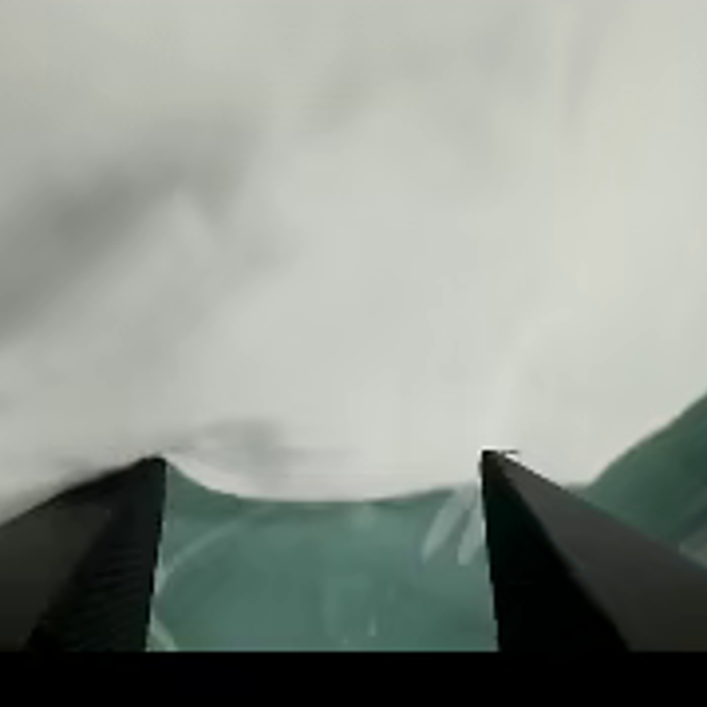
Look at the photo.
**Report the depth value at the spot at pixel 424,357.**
21.0 cm

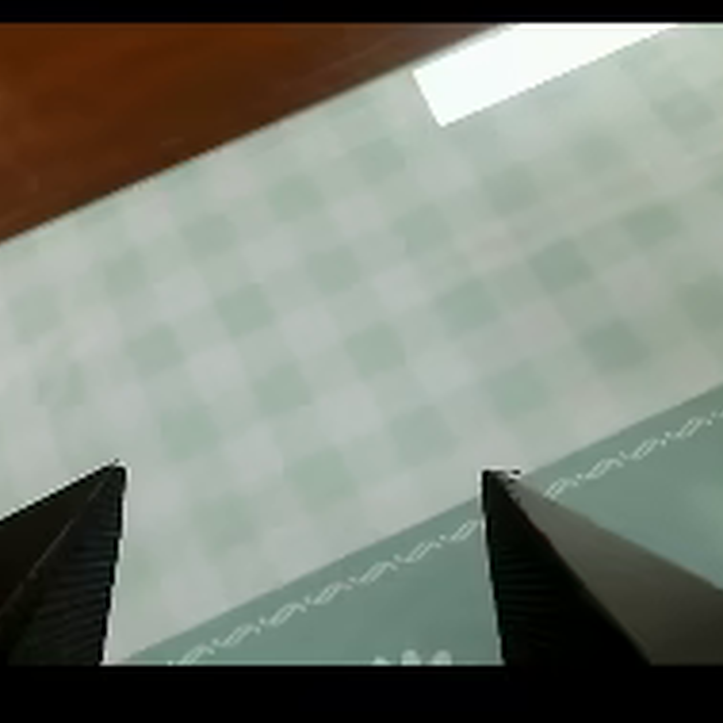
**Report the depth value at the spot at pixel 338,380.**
69.5 cm

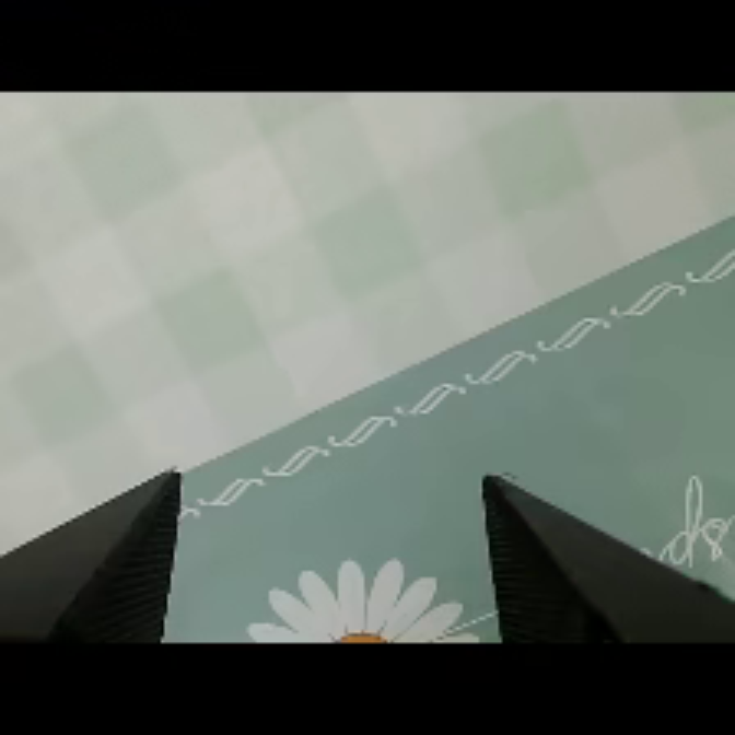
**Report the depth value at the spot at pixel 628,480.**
37.2 cm

